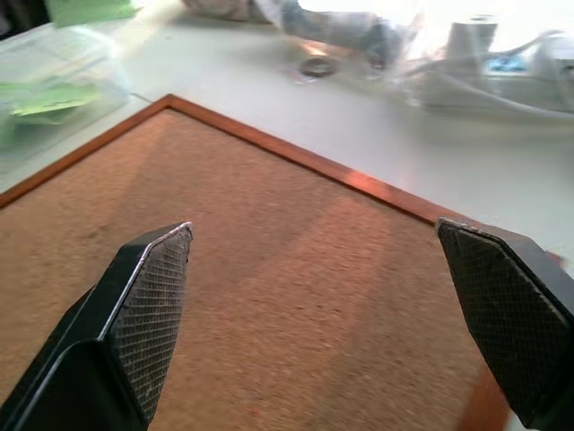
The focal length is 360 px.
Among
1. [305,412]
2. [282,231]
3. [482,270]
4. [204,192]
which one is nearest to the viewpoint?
[482,270]

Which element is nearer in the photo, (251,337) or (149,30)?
(251,337)

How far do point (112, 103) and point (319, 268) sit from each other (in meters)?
0.337

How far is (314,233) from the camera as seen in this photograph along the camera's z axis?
25.7 centimetres

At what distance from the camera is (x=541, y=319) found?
61 mm

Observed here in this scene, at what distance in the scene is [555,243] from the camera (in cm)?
23.5

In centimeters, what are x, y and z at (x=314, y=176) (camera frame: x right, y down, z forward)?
(2.7, -3.2, 29.6)

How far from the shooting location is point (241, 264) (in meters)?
0.244

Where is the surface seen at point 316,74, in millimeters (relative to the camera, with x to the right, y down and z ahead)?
(41, -167, 420)

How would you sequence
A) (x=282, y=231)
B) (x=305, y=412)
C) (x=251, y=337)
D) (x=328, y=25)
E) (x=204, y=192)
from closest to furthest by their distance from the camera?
(x=305, y=412) < (x=251, y=337) < (x=282, y=231) < (x=204, y=192) < (x=328, y=25)

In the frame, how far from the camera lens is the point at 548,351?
60 millimetres

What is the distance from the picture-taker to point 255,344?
0.672ft

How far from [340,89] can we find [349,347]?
29.1cm

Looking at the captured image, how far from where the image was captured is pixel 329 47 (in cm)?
41.3

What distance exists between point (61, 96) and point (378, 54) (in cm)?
35.9

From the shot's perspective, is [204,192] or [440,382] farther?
[204,192]

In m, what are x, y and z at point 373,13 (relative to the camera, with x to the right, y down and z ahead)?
(0.092, -0.204, 0.353)

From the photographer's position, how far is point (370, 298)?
0.714 feet

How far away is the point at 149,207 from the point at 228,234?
7.6 cm

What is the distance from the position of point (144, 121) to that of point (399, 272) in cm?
30.3

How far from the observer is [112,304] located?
61mm

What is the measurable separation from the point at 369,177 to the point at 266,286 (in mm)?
125
